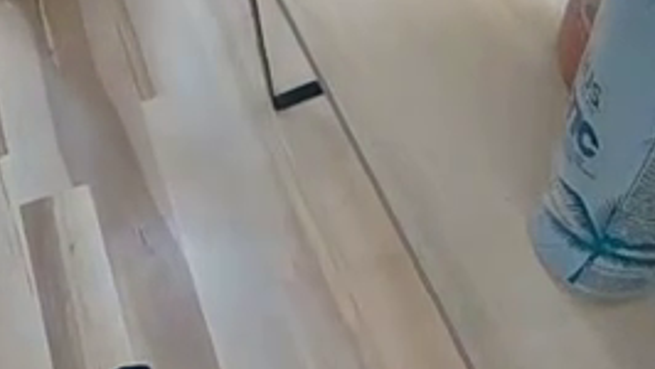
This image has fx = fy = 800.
Point (464,345) sits 28.3 centimetres from the camera.
The distance between the camera and point (525,183) comes out to 31.5 centimetres.
The distance between the lens and point (461,296) is 29.2 centimetres.
